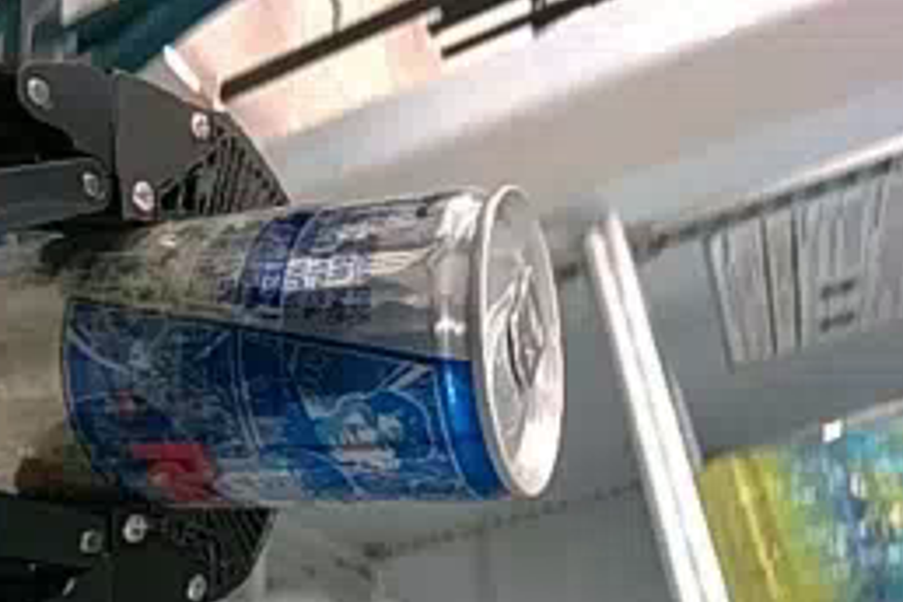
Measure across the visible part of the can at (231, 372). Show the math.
Physical size ≈ 4.9 cm
Edge pixels: (223, 217), (239, 503)
Size in the image = √((239 - 223)² + (503 - 217)²) = 286 px
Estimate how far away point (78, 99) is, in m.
0.12
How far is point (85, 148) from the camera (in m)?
0.12
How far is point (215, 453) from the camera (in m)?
0.12
